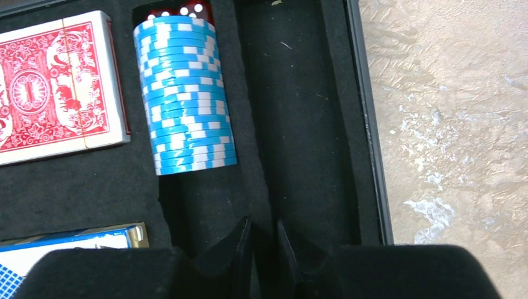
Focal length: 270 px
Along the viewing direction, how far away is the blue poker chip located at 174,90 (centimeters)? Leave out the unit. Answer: 11.6
